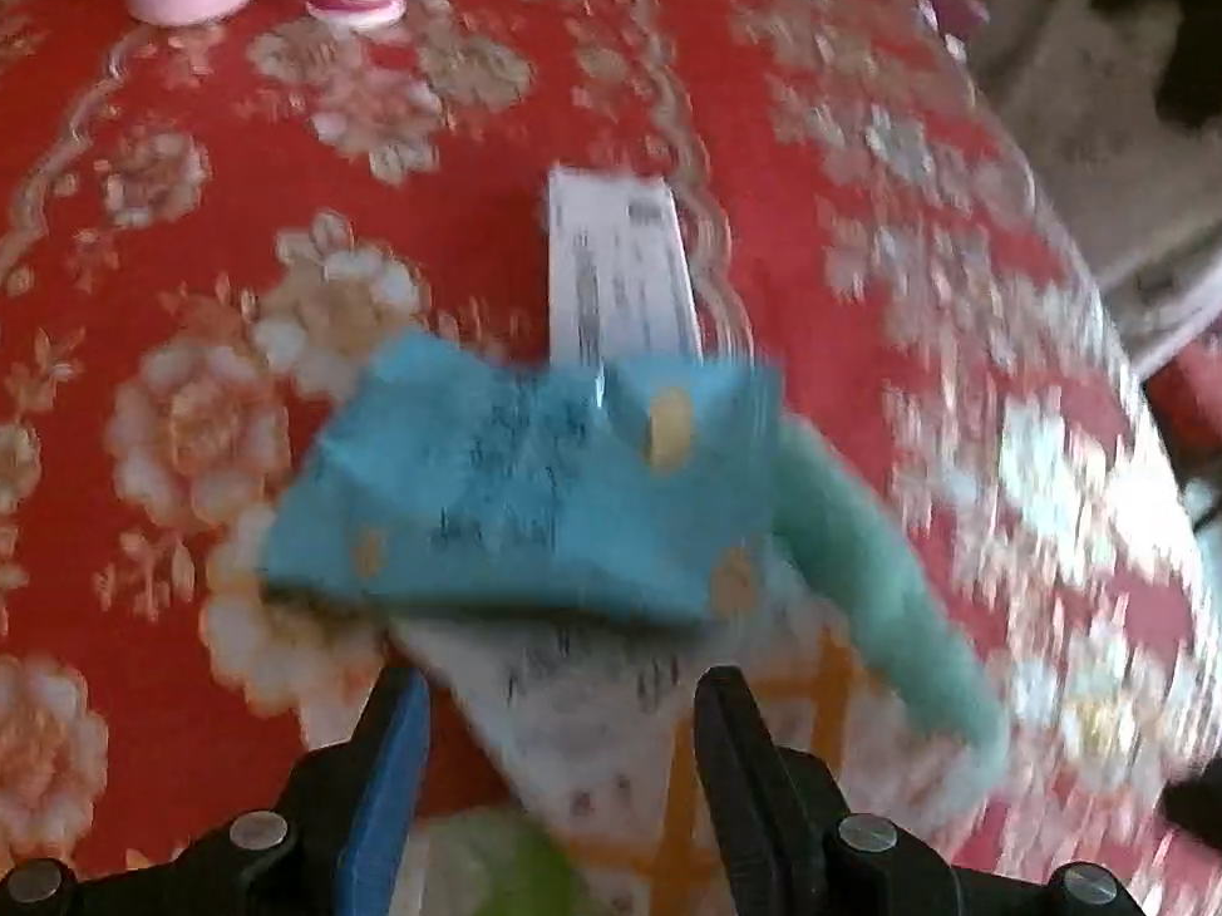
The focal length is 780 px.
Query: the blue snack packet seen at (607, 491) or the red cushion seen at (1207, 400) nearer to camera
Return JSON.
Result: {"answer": "blue snack packet"}
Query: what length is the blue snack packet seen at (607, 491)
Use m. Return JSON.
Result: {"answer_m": 0.115}
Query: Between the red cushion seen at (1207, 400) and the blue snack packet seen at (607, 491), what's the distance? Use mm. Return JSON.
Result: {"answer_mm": 1547}
